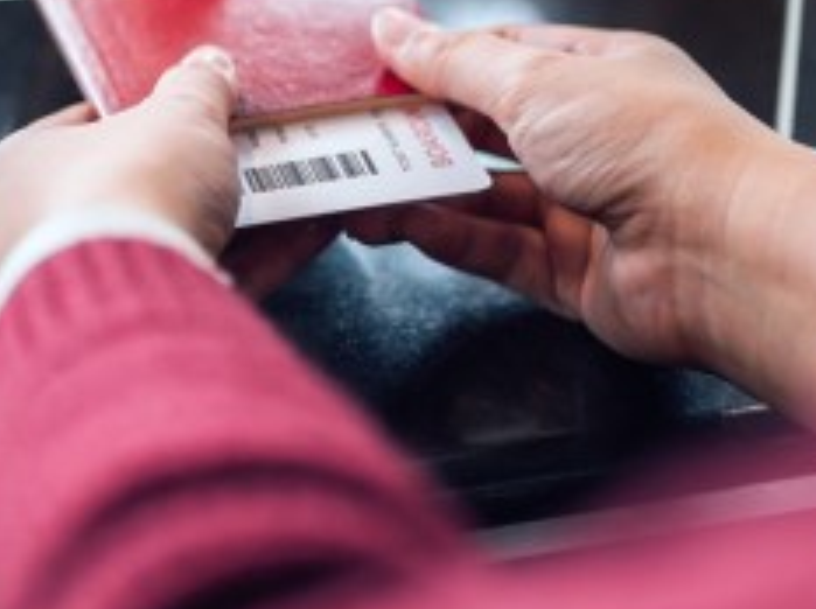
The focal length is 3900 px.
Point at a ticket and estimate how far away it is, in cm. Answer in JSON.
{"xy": [355, 162], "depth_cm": 133.4}
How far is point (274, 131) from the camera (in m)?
1.342
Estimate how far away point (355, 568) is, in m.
0.974
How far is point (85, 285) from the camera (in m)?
1.118
